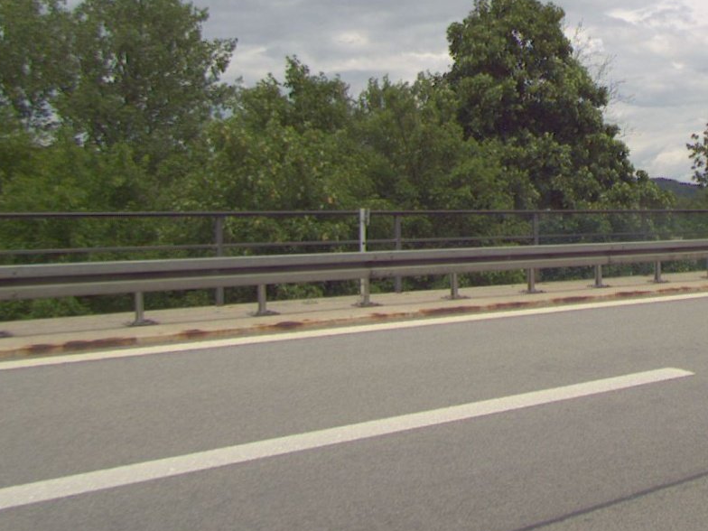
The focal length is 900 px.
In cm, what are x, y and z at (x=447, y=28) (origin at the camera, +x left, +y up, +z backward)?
(-330, 806, -3127)

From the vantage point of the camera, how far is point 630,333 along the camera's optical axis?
28.9ft

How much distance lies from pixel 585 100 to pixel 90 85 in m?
28.1

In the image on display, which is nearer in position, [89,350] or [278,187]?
[89,350]

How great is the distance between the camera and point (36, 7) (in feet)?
154

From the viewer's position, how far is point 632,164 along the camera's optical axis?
98.2 ft

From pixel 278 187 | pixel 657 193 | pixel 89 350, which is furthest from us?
pixel 657 193

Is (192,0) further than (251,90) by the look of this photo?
Yes

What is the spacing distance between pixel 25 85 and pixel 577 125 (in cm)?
3205

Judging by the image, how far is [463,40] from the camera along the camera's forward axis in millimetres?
30946

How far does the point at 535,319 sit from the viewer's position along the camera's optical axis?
1003 cm

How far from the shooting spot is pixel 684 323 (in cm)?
944

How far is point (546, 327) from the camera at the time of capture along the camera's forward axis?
9446 mm

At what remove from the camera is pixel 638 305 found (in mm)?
10916

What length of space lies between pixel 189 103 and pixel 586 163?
33446 millimetres

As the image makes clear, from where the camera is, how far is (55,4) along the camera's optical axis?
2030 inches

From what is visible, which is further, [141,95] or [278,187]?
[141,95]

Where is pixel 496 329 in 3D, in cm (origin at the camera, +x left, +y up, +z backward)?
(-149, -65, -933)

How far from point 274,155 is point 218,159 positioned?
4.10 metres

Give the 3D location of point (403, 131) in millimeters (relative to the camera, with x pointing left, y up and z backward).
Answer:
(-1370, 3530, -24571)

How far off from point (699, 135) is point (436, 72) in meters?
43.6

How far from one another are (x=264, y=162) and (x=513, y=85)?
997 centimetres

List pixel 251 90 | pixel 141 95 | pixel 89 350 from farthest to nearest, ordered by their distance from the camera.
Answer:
pixel 141 95
pixel 251 90
pixel 89 350
